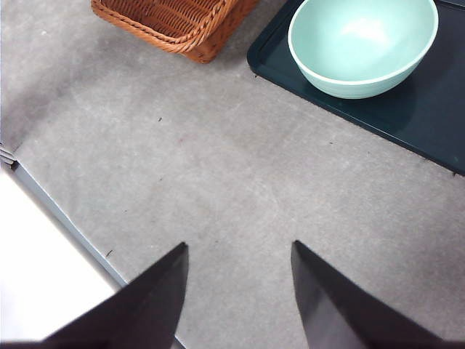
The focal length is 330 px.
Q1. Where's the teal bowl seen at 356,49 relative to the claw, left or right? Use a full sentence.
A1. For alignment with the teal bowl seen at 356,49, the direction of travel is right.

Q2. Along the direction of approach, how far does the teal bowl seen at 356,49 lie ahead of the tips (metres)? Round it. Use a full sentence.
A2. The axial distance from the jaws to the teal bowl seen at 356,49 is 0.25 metres.

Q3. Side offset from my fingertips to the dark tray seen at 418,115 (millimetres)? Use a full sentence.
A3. Measured sideways from the fingers, the position of the dark tray seen at 418,115 is 161 millimetres right.

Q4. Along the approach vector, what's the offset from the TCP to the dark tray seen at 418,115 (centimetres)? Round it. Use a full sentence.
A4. In the pointing direction, the distance still to close between the jaws and the dark tray seen at 418,115 is 19 centimetres.

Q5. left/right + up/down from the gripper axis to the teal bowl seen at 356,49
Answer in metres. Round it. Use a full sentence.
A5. The sideways and vertical offset from the gripper's axis to the teal bowl seen at 356,49 is 0.12 metres right and 0.07 metres up.

